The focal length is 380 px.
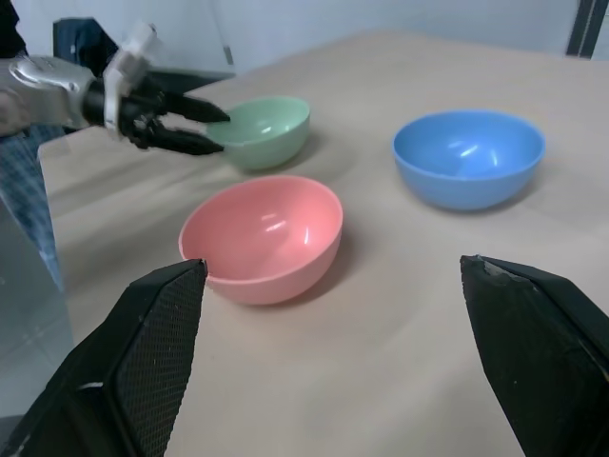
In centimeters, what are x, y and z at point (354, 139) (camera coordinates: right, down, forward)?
(7.1, -11.4, 47.8)

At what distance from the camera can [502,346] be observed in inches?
3.09

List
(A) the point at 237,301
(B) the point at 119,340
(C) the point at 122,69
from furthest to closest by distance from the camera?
(C) the point at 122,69 → (A) the point at 237,301 → (B) the point at 119,340

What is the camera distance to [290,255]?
334 mm

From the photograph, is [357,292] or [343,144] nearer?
[357,292]

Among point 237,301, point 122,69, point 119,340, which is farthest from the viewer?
point 122,69

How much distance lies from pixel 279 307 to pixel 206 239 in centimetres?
8.3

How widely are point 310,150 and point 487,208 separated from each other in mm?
222

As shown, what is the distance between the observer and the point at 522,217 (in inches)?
12.83

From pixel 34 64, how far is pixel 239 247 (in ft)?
0.93

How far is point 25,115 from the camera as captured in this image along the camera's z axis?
0.37 m

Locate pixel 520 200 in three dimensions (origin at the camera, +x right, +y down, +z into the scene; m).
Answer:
(0.205, -0.026, 0.342)

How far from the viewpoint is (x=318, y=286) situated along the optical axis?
303mm

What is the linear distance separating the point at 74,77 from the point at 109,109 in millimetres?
54

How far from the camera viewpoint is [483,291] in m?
0.09

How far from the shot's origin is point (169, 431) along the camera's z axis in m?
0.07

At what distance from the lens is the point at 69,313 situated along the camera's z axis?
331mm

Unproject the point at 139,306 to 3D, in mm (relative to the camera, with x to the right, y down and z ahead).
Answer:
(-29, 14, 69)

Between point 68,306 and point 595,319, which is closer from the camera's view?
point 595,319

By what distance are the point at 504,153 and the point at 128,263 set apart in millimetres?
390

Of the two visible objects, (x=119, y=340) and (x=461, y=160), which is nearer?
(x=119, y=340)

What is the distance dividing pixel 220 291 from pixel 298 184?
0.12 m

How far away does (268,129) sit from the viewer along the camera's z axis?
51.1cm
